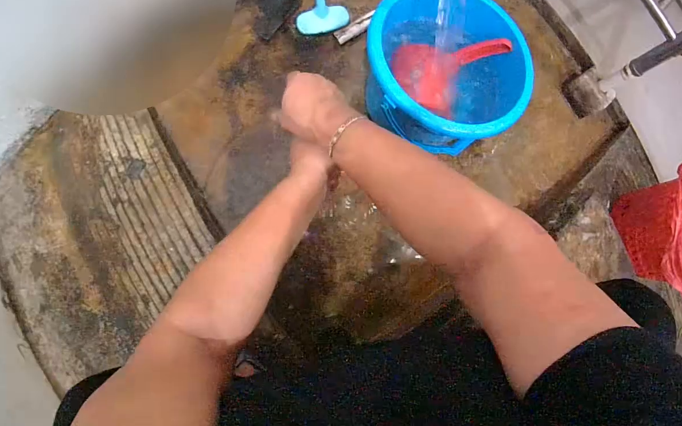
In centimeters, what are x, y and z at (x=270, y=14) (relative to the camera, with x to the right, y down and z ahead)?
(-15.9, -43.0, 67.3)

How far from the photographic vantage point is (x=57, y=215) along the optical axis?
1.854 ft

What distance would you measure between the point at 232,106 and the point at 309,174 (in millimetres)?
394

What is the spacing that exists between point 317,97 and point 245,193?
0.342 meters

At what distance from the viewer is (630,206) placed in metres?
0.586

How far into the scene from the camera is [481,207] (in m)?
0.278

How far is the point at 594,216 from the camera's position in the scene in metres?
0.548

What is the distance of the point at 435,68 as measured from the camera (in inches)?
21.88

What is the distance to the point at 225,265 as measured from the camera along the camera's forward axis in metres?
0.308

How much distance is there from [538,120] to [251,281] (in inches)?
29.48

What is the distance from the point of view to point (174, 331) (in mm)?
250

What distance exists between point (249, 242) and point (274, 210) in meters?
0.043

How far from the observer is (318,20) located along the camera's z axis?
641 mm

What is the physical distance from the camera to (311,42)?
2.238 feet

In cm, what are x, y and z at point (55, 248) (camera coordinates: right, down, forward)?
(-59.7, 8.4, 55.5)

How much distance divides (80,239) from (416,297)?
686mm

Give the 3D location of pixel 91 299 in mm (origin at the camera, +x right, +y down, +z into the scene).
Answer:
(-497, 178, 560)
